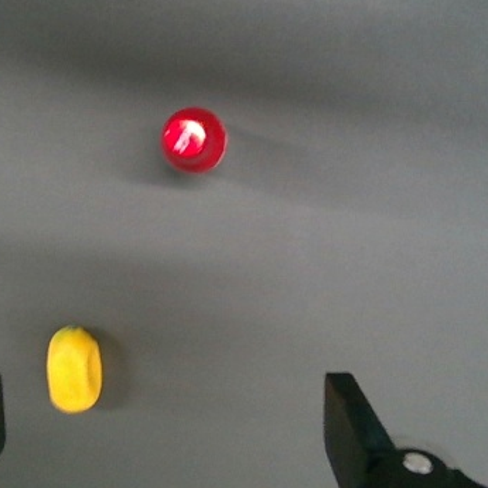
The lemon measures 52 millimetres across.
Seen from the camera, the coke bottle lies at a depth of 378 millimetres.
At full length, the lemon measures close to 82 millimetres.
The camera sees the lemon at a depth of 504 millimetres.
